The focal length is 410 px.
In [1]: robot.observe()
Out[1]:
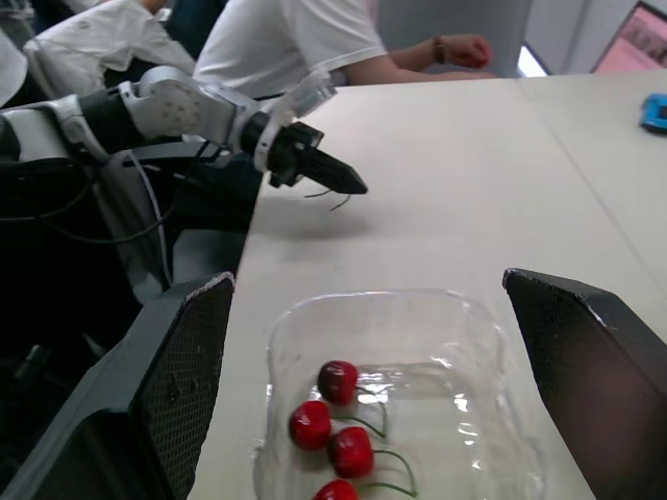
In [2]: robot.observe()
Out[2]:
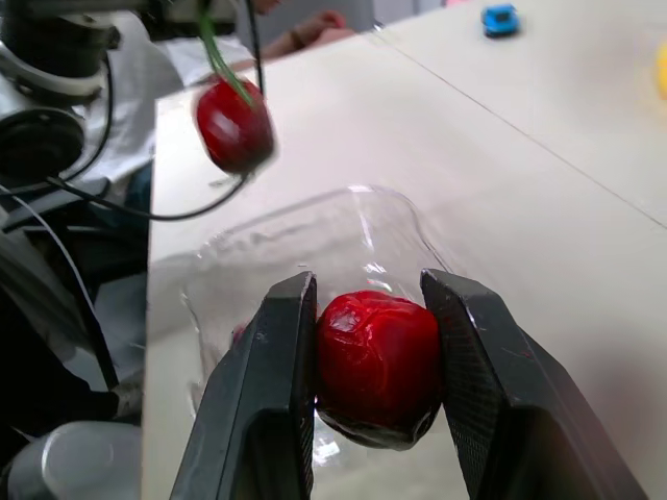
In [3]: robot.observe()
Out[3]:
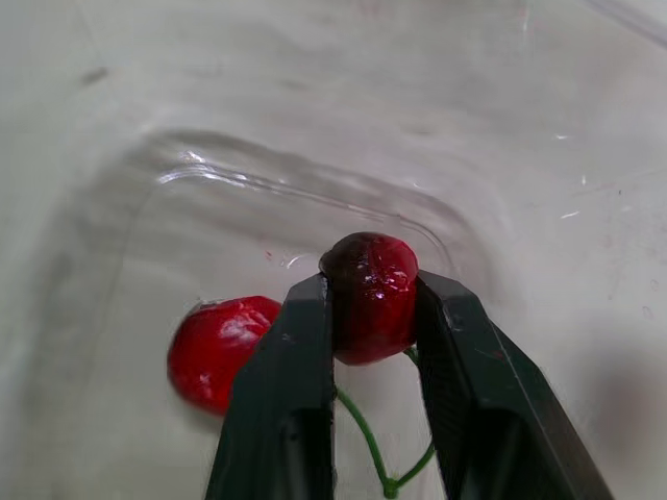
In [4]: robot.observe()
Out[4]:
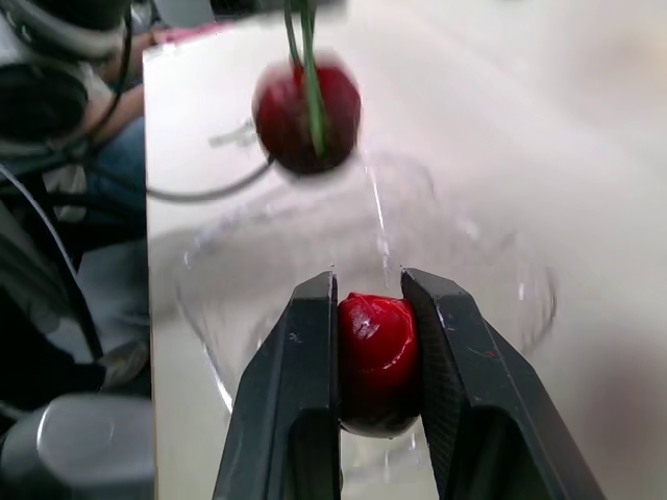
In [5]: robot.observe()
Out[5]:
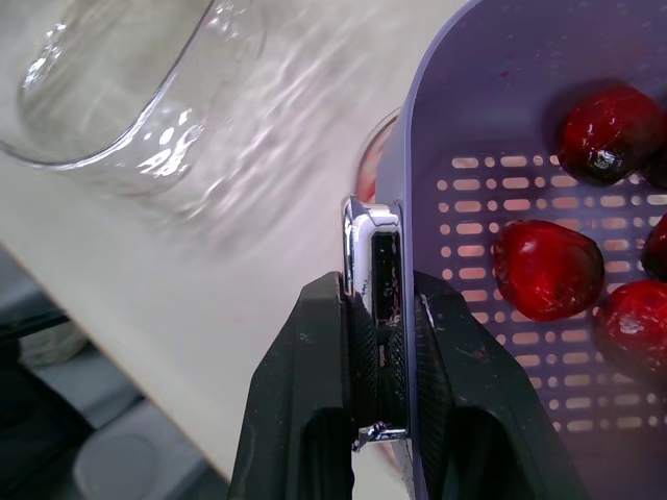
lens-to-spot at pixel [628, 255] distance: 14.7 centimetres
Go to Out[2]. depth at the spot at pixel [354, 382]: 7.6 centimetres
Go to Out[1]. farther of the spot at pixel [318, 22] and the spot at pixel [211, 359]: The spot at pixel [318, 22]
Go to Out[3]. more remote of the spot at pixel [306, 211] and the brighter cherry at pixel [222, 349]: The spot at pixel [306, 211]
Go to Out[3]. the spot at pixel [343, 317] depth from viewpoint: 8.8 centimetres
